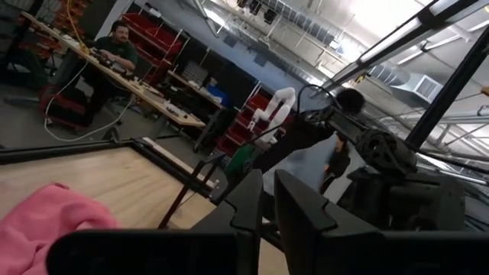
Input: Euclidean distance, fingertips → the pink cloth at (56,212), in cm? Answer in a sentence.
Output: The distance from the fingertips to the pink cloth is 38.4 cm.
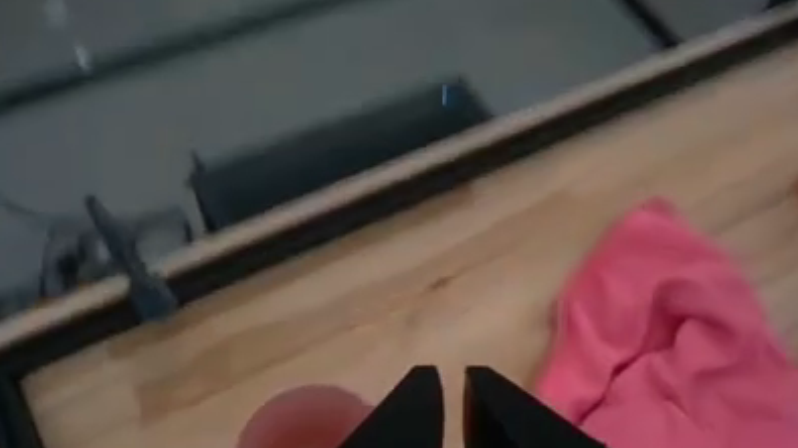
Input: Euclidean distance, fingertips → the pink cloth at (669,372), in cm? Answer in a sentence.
Output: The distance from the fingertips to the pink cloth is 37.9 cm.
